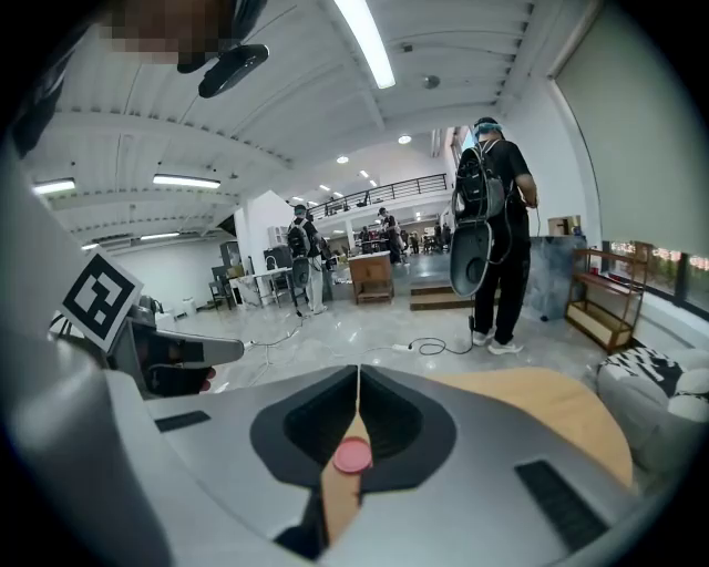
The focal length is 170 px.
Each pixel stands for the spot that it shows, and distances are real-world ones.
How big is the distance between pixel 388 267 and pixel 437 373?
163.0cm

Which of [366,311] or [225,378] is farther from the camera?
[366,311]

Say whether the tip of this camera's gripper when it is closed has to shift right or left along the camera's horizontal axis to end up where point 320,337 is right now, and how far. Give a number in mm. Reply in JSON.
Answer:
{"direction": "left", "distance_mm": 424}

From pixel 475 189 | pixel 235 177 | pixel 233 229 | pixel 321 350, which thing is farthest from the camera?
pixel 233 229

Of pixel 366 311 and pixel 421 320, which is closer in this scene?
pixel 421 320

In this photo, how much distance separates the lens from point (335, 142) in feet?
7.667

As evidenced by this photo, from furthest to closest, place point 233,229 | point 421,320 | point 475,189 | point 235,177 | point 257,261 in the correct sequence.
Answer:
point 233,229
point 257,261
point 235,177
point 421,320
point 475,189

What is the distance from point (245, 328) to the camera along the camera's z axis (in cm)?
234.3

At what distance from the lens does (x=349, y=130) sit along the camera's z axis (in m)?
2.114

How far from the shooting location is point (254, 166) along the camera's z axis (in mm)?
2440

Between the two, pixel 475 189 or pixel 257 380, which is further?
pixel 257 380

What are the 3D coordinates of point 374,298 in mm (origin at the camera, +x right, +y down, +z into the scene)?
(259, 238, 2714)

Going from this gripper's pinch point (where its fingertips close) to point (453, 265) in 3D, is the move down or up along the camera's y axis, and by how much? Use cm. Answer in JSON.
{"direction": "up", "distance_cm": 17.5}

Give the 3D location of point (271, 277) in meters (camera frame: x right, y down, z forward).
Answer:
(-1.792, -0.134, 3.212)

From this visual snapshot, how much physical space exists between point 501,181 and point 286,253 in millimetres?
4025

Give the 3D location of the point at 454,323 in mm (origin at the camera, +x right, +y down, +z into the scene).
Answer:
(981, 411, 1561)

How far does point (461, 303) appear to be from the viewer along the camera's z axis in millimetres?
1847

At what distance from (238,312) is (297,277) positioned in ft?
7.326

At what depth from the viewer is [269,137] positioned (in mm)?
1864

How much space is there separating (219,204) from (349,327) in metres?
4.409

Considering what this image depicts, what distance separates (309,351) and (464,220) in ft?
5.459

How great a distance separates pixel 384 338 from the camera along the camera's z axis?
1.568m

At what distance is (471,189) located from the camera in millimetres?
820

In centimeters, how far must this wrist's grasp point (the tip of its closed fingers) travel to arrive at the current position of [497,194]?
106.3

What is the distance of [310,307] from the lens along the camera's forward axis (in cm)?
268.2

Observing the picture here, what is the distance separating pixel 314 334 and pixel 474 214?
6.234ft

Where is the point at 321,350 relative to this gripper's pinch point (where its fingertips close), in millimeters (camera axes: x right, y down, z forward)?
(-352, 588, 1421)
